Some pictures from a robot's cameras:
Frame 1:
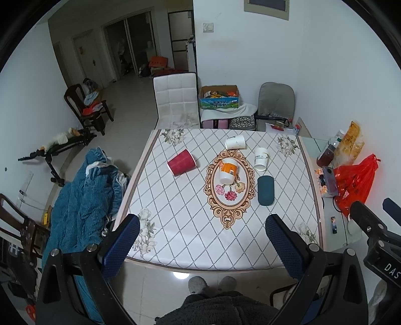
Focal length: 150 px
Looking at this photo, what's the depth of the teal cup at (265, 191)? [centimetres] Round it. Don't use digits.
fifty-five centimetres
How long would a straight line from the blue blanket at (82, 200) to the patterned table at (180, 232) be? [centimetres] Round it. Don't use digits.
eighty-five centimetres
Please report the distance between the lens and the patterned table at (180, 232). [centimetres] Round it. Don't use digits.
fifty-three centimetres
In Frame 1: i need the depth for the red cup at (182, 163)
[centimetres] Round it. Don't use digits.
sixty-three centimetres
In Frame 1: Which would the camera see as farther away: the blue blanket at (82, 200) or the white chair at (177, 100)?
the white chair
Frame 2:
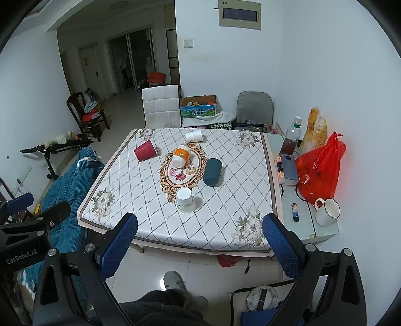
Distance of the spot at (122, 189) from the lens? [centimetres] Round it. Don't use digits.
sixty-five centimetres
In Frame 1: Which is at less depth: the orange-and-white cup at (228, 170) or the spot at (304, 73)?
the orange-and-white cup at (228, 170)
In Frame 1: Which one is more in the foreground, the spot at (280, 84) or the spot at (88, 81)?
the spot at (280, 84)
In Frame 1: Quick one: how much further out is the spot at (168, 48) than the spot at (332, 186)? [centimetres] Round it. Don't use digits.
two hundred forty-two centimetres
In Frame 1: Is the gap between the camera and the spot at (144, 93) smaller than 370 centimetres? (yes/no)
yes
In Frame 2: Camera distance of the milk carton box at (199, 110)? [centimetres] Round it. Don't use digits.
one hundred thirty-nine centimetres
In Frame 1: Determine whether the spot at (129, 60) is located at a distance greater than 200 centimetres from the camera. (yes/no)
yes
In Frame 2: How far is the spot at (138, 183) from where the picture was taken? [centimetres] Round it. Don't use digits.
sixty-seven centimetres
